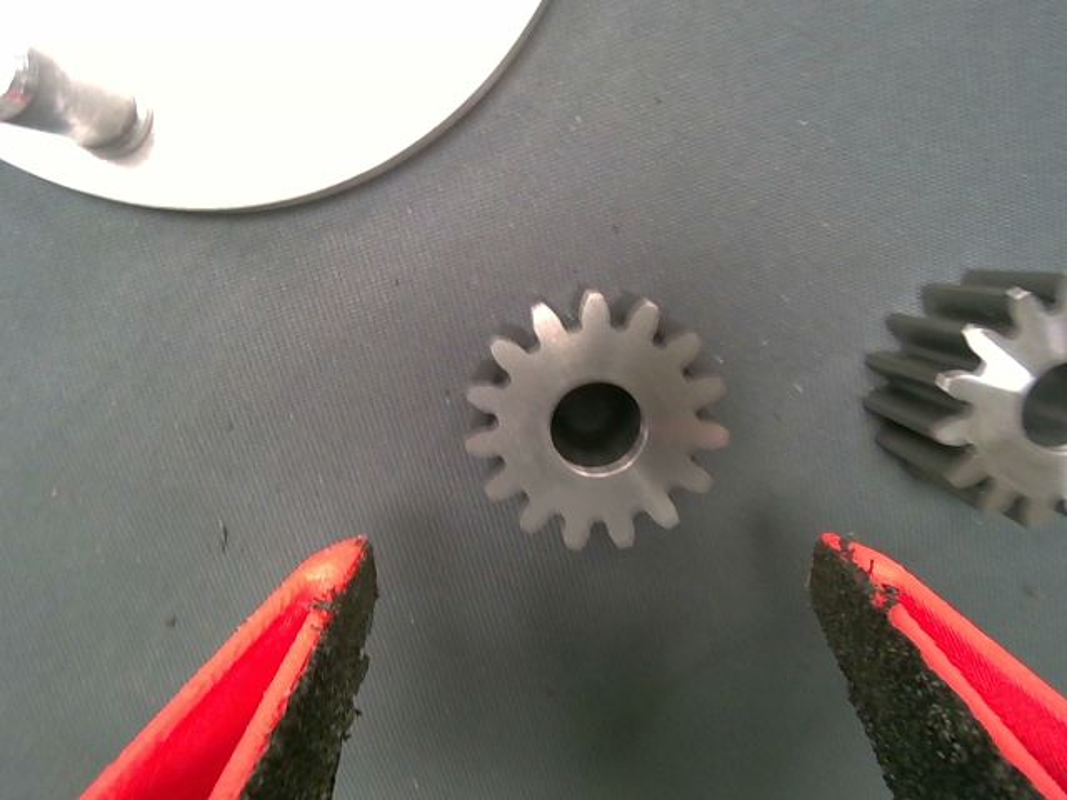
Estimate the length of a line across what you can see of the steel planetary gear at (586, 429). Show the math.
Physical span: about 3.5 cm
Edge pixels: (525, 494), (677, 334)
Span in pixels = sqrt((677 - 525)^2 + (494 - 334)^2) = 221 px
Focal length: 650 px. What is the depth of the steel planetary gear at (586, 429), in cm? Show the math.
Depth = focal length * physical span / span in pixels = 650 * 3.5 / 221 = 10.3 cm
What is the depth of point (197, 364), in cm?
12.3
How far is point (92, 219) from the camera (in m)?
0.116
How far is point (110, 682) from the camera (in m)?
0.138
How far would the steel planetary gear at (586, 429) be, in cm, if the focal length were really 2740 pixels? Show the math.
Depth = focal length * physical span / span in pixels = 2740 * 3.5 / 221 = 43.4 cm
